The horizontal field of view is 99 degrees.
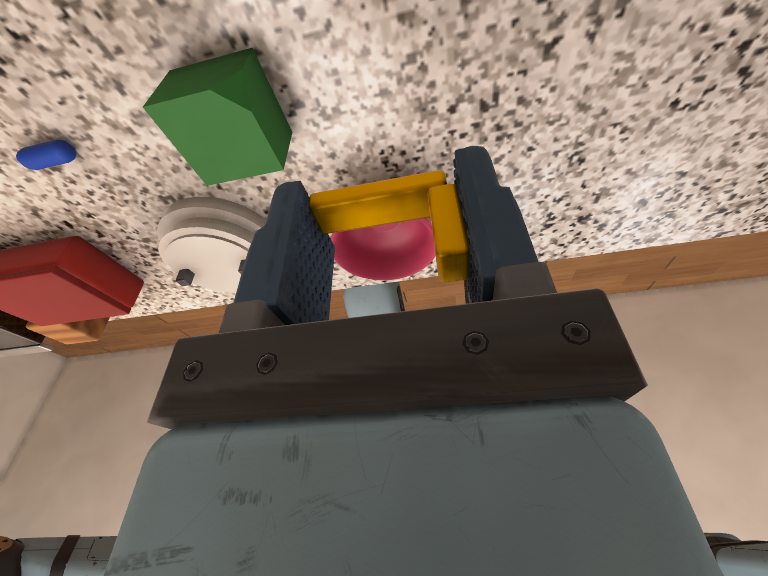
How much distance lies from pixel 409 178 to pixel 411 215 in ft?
0.044

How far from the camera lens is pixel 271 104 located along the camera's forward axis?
19.3 centimetres

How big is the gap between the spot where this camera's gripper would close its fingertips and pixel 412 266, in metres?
0.162

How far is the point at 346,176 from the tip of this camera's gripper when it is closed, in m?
0.137

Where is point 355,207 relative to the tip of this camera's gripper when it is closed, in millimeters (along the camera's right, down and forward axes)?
(-11, 3, -10)

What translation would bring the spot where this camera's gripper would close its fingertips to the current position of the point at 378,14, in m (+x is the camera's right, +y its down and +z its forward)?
(-0.003, -0.108, 0.041)

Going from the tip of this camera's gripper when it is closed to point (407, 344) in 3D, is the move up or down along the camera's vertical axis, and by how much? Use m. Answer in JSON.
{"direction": "down", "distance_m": 0.043}

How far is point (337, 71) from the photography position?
0.623ft

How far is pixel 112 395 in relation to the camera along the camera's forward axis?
2.489m

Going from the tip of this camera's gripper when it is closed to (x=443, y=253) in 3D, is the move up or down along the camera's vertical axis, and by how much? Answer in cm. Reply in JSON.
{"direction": "down", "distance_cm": 2.2}

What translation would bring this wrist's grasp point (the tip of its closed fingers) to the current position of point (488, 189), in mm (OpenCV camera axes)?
(29, 4, -34)

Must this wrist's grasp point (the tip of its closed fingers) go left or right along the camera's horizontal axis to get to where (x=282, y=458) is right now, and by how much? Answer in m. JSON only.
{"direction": "left", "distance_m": 0.018}

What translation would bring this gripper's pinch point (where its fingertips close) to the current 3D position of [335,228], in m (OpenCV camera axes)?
(-0.019, 0.009, -0.001)

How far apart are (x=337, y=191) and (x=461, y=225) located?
47 mm

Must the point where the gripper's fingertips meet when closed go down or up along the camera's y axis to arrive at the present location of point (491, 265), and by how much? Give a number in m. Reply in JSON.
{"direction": "down", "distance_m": 0.026}

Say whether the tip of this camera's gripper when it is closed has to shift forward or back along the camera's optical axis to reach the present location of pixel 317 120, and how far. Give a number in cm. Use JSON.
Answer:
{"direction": "forward", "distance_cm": 8.6}

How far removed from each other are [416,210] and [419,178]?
1.1 centimetres

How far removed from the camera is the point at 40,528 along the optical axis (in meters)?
2.056

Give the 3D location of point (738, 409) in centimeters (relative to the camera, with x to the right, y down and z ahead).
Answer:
(177.4, 60.8, 164.6)

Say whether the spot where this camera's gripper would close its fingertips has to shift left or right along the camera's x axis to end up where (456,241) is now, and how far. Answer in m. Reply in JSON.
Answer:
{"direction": "right", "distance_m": 0.020}
